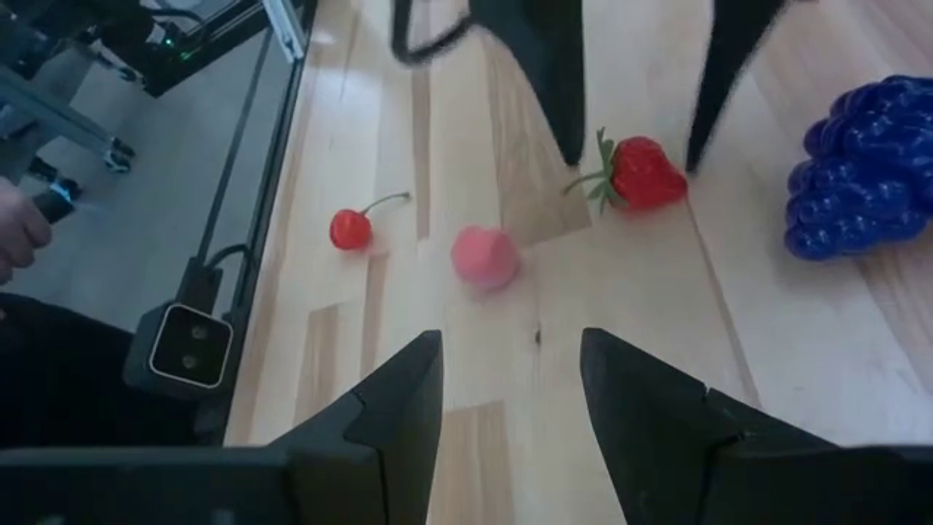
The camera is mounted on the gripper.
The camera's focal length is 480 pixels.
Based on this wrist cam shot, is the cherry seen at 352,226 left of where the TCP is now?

Yes

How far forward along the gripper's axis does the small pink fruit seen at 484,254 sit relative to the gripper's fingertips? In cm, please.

10.9

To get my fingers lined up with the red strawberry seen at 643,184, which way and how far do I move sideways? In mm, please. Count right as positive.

65

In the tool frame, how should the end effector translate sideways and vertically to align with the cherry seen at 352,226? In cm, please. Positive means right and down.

(-8.0, 2.2)

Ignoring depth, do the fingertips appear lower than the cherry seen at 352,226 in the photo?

Yes

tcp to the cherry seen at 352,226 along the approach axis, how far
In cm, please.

17.7

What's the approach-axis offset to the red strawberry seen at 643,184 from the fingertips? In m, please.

0.106

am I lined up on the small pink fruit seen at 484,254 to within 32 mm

Yes

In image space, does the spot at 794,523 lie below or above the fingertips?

Below

